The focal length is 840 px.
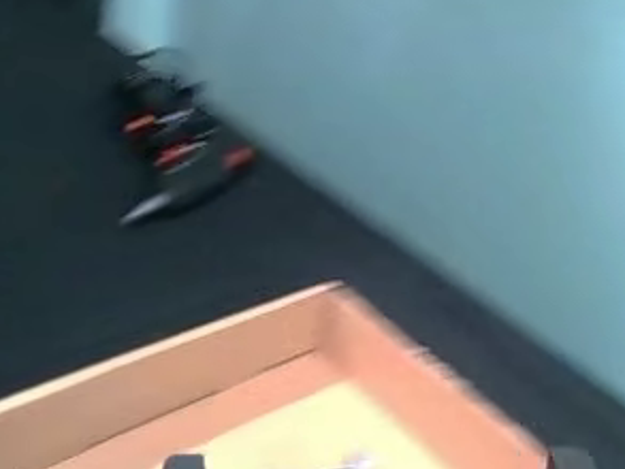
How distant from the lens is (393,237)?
1.773 ft

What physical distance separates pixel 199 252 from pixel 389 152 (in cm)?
44.7

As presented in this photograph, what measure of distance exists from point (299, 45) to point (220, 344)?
0.639 meters

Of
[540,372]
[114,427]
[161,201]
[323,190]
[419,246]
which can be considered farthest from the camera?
[419,246]

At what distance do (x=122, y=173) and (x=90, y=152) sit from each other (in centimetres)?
3.2

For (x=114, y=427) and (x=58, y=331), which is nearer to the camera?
(x=114, y=427)

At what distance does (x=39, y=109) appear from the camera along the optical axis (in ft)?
1.891

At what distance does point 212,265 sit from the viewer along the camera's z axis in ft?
1.554

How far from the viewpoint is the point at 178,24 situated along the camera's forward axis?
111.1 cm

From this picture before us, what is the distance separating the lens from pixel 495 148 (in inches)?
31.26

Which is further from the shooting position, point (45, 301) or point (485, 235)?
point (485, 235)

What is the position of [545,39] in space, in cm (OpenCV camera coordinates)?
(20.5, -17.3, 73.2)

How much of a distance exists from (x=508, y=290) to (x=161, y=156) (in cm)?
41.8

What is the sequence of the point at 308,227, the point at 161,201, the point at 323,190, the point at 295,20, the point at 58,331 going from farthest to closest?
the point at 295,20 > the point at 323,190 > the point at 308,227 > the point at 161,201 > the point at 58,331

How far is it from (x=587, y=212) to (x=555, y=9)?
0.590ft

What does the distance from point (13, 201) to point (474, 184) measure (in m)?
0.477

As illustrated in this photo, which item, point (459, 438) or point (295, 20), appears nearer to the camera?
point (459, 438)

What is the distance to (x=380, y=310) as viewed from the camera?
47.4cm

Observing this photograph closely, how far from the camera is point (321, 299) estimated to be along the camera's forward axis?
0.411m

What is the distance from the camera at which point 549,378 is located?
0.455 metres

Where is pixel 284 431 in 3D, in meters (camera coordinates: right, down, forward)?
(-0.012, 0.087, 0.379)

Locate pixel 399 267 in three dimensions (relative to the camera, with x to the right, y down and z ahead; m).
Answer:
(0.053, 0.020, 0.514)

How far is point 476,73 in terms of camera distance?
0.791 m
